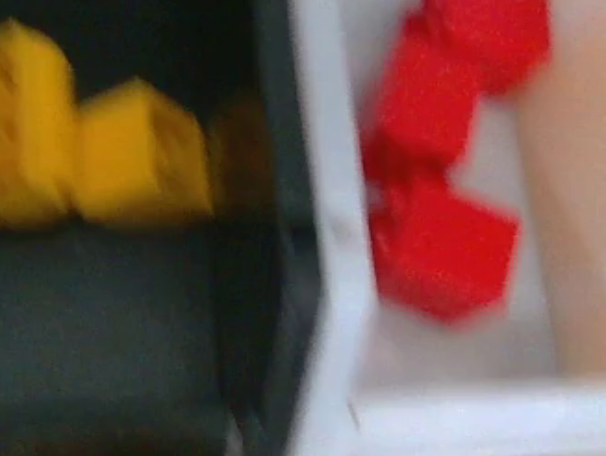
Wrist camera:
What is the distance between the camera and the black bin at pixel [47, 453]? Report lengths in millimetres. -> The camera is separated from the black bin at pixel [47, 453] by 169 millimetres.
How much distance lies between the surface at [290, 156] and the black bin at pixel [47, 453], point to point? Report lengths in millimetres. -> From the surface at [290, 156] to the black bin at pixel [47, 453] it is 93 millimetres.
I'm wondering how far the surface at [447, 316] is from the surface at [212, 395]. Report lengths in millimetres. -> A straight line from the surface at [212, 395] to the surface at [447, 316] would be 82 millimetres long.
